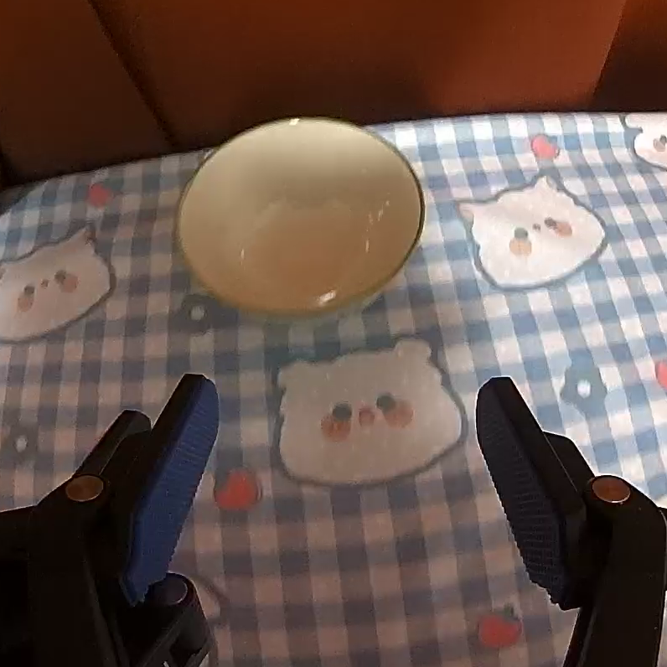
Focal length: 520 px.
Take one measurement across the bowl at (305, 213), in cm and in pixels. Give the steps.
Actual size ~ 12.7 cm
Opposite edges: (178, 218), (423, 218)
Size in pixels = 423 - 178 = 245 px
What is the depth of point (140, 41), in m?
0.284
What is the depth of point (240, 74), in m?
0.327
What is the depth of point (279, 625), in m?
0.209
